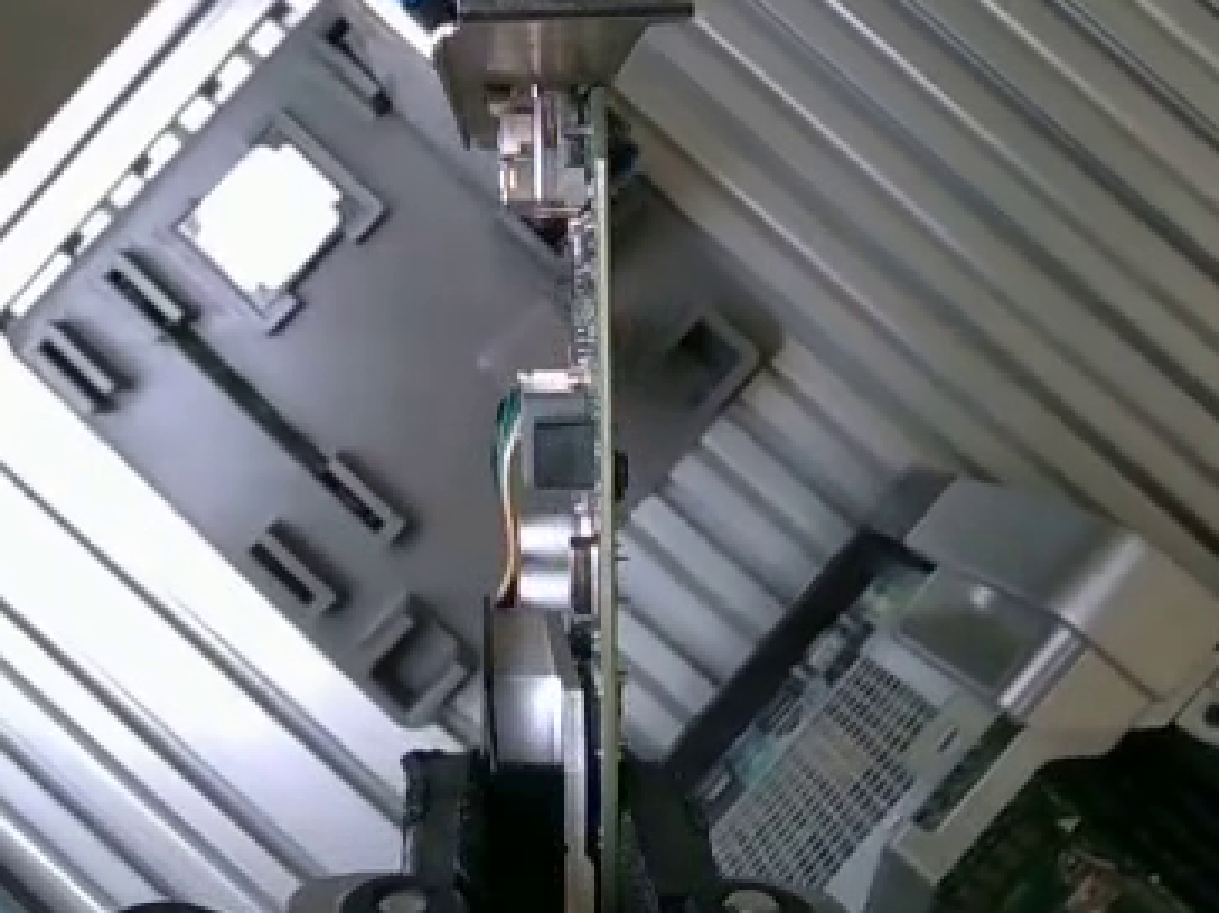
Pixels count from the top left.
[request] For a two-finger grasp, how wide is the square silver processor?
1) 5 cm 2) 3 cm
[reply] 1) 5 cm
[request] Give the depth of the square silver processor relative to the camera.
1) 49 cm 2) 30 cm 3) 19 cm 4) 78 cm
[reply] 1) 49 cm
